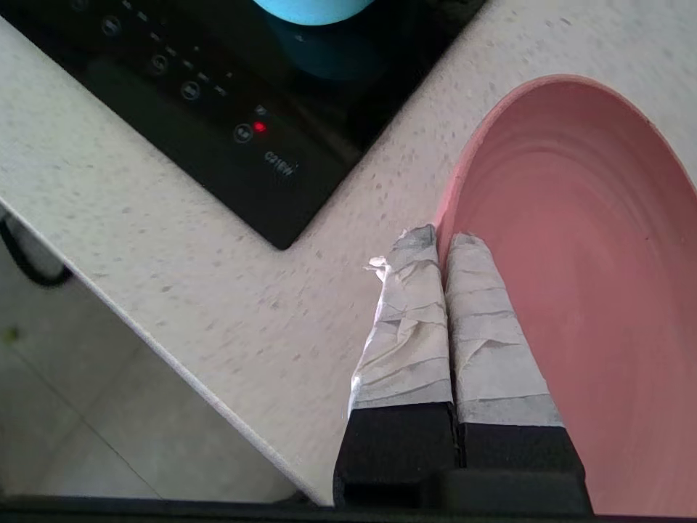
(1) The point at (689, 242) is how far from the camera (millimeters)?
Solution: about 198 millimeters
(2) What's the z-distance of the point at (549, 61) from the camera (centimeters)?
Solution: about 27.7 centimeters
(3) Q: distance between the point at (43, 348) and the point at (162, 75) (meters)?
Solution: about 1.071 meters
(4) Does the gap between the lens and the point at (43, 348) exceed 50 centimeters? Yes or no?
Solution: yes
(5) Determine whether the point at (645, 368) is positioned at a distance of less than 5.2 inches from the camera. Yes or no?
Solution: no
